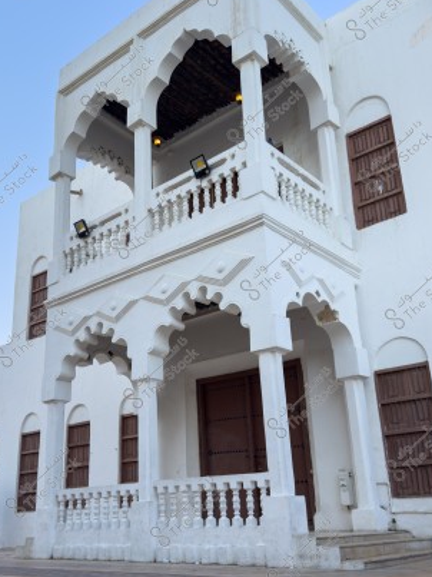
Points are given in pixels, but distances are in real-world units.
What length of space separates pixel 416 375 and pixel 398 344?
554mm

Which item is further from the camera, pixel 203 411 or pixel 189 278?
pixel 203 411

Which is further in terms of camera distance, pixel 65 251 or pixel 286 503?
pixel 65 251

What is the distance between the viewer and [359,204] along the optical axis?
1039 centimetres

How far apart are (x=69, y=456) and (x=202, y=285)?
7.19m

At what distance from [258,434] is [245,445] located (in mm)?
314

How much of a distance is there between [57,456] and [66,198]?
4.63 meters

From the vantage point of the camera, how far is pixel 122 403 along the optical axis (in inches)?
503

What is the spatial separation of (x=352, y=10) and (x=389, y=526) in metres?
8.86

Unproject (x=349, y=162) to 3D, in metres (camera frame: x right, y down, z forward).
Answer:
(2.26, -2.13, 10.67)

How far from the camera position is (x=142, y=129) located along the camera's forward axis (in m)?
9.95

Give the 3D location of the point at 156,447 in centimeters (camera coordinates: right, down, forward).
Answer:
(-84, 224, 845)

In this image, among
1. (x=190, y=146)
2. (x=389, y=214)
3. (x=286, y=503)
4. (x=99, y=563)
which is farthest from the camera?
(x=190, y=146)

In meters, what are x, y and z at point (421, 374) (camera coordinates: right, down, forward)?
(2.98, 1.26, 9.04)

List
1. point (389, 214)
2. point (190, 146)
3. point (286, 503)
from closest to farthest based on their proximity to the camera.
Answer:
1. point (286, 503)
2. point (389, 214)
3. point (190, 146)

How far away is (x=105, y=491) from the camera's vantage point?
893 cm

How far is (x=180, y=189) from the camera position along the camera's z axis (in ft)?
29.8

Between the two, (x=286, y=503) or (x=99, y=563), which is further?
(x=99, y=563)

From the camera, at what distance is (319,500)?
31.1ft

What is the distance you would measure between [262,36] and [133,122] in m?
2.38

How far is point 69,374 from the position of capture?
10.1m

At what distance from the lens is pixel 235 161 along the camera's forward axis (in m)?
8.54

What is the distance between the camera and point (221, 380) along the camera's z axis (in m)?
11.4
